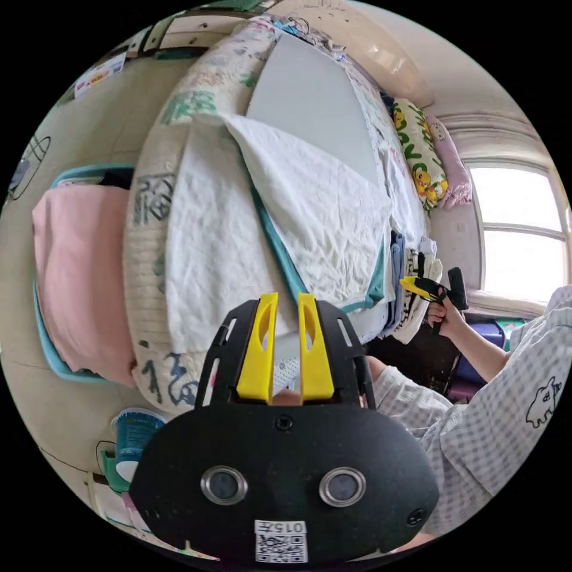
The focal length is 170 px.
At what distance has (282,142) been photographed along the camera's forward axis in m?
0.264

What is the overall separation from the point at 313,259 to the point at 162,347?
0.300m

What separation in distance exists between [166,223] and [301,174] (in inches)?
10.65

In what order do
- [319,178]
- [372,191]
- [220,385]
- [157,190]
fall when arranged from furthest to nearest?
[372,191] > [319,178] > [157,190] > [220,385]

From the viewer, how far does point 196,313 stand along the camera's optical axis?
21.2 centimetres

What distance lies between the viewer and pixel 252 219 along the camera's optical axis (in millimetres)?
246

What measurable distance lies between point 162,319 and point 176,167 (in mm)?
233

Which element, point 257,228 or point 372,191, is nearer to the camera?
point 257,228

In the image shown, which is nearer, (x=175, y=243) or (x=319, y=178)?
(x=175, y=243)

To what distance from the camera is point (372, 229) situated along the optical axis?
0.459 meters

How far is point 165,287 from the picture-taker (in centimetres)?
19.4

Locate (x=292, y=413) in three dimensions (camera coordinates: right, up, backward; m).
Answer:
(0.002, -0.042, -0.048)

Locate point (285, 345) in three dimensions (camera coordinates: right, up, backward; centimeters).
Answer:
(-0.4, -10.3, -31.2)

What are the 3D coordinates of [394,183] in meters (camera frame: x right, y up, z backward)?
(0.534, 0.539, -0.622)

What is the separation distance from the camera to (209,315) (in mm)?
222

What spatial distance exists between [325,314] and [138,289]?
0.250m

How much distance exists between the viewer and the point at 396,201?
2.093 feet

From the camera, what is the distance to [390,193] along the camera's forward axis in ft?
1.995

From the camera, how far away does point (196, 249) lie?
0.209 m

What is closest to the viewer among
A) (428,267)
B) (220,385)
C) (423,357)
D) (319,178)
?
(220,385)

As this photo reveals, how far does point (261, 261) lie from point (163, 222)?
0.162 meters

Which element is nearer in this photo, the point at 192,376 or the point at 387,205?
the point at 192,376

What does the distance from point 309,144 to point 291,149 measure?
7.2 centimetres
